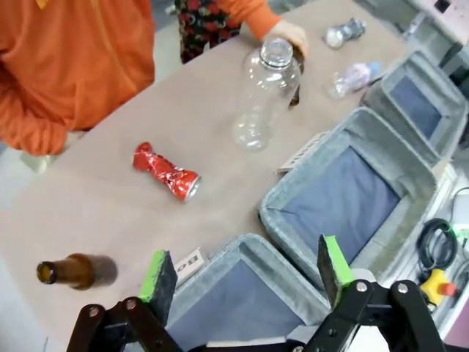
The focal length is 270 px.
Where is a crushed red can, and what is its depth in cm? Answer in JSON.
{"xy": [183, 182], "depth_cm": 41.9}
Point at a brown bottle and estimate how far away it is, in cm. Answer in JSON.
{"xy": [82, 271], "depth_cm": 29.8}
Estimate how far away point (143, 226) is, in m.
0.439
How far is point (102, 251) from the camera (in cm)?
41.9
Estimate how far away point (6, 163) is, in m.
1.163
